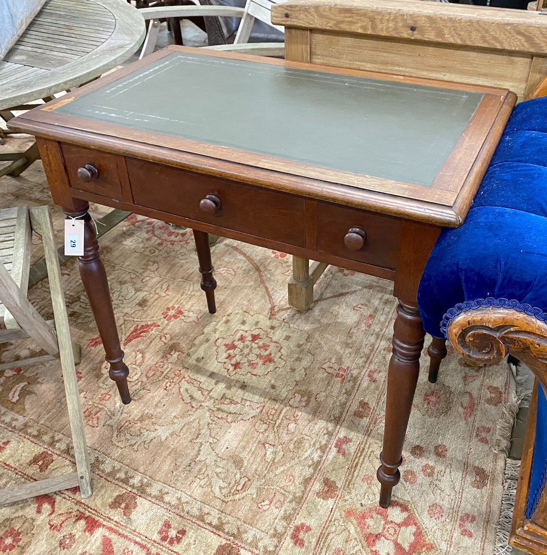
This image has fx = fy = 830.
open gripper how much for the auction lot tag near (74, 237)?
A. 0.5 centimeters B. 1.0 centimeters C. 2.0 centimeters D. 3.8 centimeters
D
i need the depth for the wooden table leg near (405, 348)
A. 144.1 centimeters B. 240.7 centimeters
A
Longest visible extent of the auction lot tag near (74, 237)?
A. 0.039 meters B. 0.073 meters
B
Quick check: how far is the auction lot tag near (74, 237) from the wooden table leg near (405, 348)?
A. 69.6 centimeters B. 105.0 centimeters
A
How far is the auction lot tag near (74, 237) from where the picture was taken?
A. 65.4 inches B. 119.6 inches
A
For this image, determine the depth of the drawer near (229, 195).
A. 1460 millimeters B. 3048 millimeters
A
